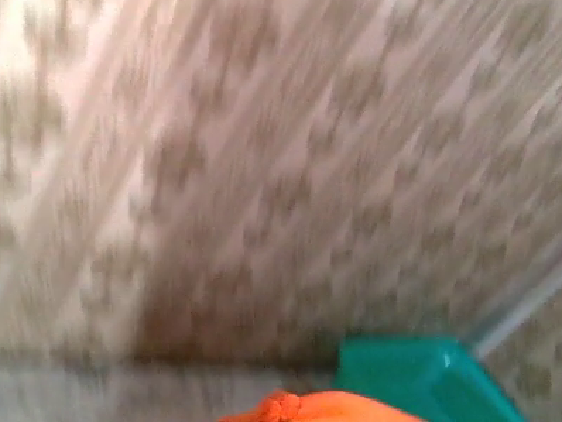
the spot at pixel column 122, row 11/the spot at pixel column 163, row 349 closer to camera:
the spot at pixel column 122, row 11
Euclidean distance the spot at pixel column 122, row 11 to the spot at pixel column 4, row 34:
8.6 cm
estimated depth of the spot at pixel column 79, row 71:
43.6 cm
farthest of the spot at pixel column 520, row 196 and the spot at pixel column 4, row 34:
the spot at pixel column 520, row 196
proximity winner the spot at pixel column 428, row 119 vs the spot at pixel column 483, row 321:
the spot at pixel column 428, row 119
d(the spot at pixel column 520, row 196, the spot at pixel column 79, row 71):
62.5 cm
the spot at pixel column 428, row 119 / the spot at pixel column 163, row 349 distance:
42.9 cm
